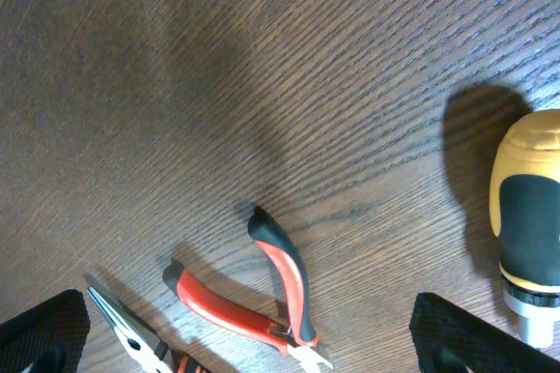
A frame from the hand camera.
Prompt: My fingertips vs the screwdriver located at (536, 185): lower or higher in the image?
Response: lower

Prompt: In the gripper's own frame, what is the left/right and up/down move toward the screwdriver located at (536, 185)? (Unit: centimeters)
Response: 9 right, 3 up

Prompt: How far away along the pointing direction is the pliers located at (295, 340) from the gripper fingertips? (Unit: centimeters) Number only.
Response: 6

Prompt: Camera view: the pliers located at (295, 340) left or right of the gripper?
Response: right

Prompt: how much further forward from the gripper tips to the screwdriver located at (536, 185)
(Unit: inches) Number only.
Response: 1

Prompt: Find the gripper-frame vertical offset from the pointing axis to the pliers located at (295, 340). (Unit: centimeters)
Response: 8 down

